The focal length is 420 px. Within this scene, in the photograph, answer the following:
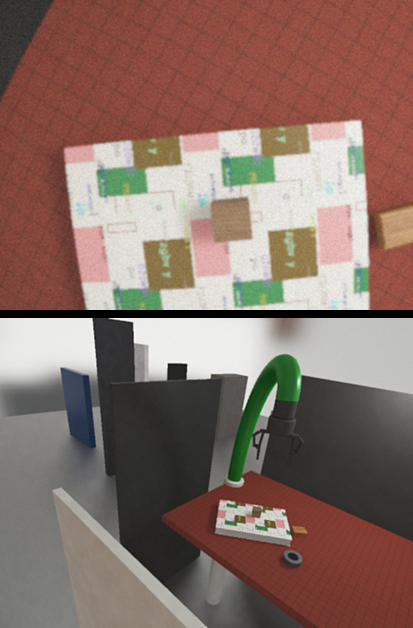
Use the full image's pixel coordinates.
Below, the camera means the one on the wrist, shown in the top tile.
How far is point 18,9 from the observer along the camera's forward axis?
2.397 feet

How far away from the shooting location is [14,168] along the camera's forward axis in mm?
376

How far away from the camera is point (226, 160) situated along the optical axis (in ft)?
1.106

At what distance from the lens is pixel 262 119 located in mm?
361

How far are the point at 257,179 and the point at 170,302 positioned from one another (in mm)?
128

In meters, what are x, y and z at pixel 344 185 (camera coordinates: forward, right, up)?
(0.332, 0.112, -0.025)

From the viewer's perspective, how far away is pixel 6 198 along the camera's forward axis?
0.377 m

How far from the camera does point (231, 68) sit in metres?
0.362

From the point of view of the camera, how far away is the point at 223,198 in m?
0.338

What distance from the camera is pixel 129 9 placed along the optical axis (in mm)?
365

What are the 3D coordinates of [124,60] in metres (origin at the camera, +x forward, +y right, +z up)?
(0.367, -0.074, 0.085)
